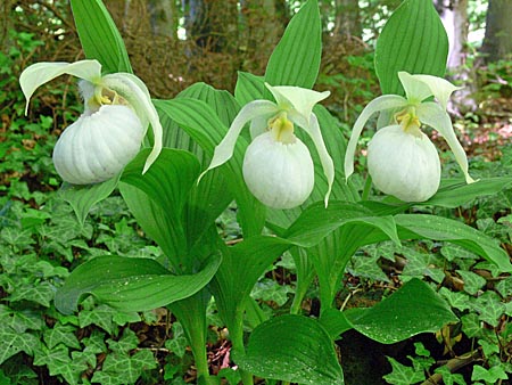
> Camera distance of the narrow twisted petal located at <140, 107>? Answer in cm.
Approximately 50.2 cm.
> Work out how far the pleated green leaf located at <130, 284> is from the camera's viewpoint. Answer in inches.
Roughly 20.3 in from the viewpoint.
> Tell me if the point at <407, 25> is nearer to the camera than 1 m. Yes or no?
Yes
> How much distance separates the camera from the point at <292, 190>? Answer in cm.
About 48.5 cm.
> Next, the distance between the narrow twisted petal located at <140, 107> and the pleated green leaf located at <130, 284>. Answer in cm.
It's about 10.7 cm.
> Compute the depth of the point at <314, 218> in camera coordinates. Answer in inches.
Somewhere near 20.3 in.
